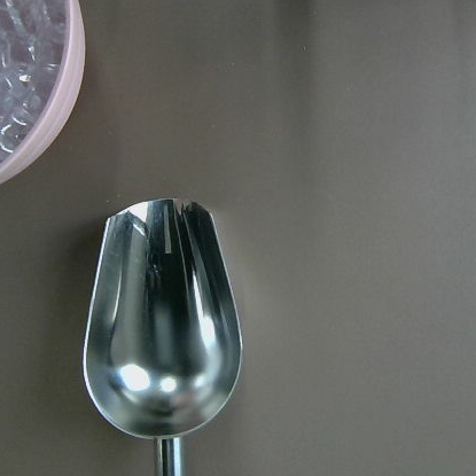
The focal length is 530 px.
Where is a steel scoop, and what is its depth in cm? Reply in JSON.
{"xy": [163, 327], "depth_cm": 33.5}
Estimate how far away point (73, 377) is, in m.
0.359
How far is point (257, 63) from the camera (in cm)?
36.4
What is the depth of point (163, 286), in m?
0.340
